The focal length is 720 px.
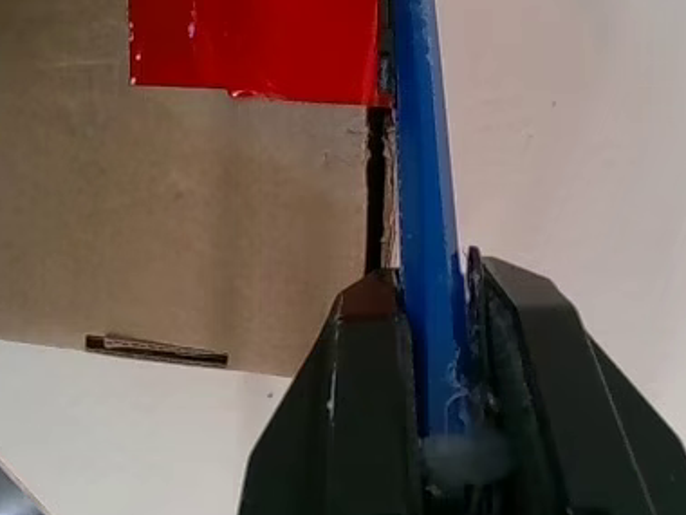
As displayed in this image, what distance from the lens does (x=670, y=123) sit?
0.197m

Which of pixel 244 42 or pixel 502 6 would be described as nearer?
pixel 244 42

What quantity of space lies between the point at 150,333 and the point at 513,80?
0.121 meters

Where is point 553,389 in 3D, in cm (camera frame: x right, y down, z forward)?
(2.0, 1.2, 6.6)

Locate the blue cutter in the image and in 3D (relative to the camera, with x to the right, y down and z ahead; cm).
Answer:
(421, 134), at (1.0, -1.6, 9.3)

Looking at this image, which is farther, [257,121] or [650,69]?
[650,69]

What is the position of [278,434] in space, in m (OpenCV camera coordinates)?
(-0.006, 0.017, 0.069)

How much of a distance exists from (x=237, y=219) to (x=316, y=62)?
0.035 m

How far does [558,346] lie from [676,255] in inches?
6.04

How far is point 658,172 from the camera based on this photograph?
0.657 feet

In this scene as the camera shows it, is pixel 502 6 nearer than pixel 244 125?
No

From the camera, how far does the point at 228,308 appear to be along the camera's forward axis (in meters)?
0.149

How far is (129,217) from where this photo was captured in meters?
0.150

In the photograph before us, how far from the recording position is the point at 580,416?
6.4 cm

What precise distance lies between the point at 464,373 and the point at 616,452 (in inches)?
0.78

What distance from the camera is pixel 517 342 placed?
0.073 m

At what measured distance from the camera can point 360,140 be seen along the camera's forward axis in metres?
0.136

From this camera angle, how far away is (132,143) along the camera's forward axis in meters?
0.147
